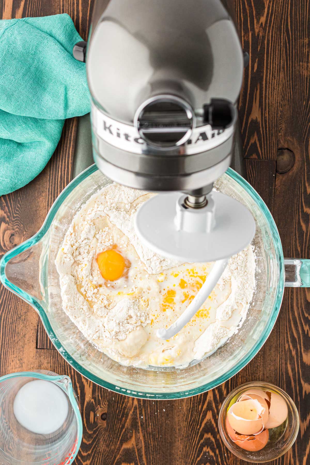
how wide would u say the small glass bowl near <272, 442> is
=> 90 mm
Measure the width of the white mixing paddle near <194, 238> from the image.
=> 87 mm
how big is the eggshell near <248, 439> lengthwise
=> 46 mm
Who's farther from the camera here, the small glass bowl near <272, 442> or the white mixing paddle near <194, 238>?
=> the small glass bowl
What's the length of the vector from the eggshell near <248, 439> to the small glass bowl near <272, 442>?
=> 34 mm
